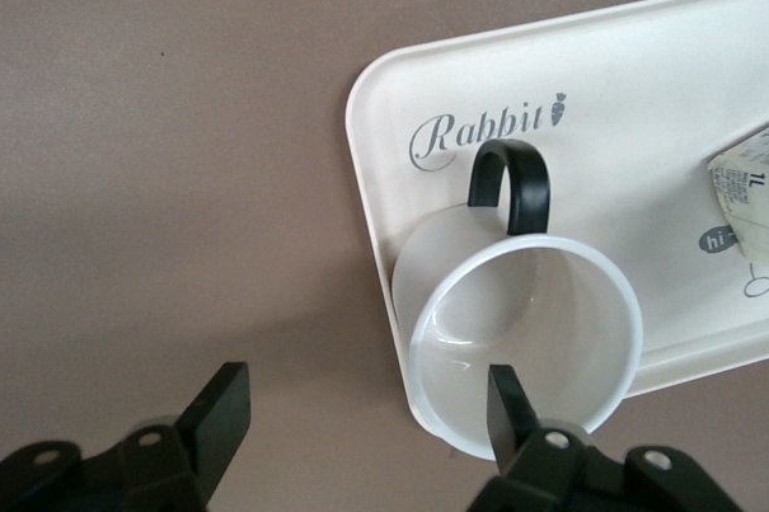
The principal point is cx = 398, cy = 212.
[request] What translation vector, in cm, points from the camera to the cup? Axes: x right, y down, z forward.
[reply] (5.1, 4.4, 27.6)
